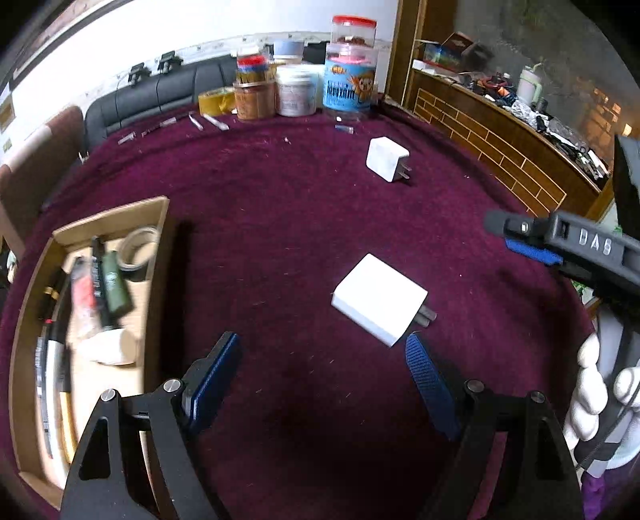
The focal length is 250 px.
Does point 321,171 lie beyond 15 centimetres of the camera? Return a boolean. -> true
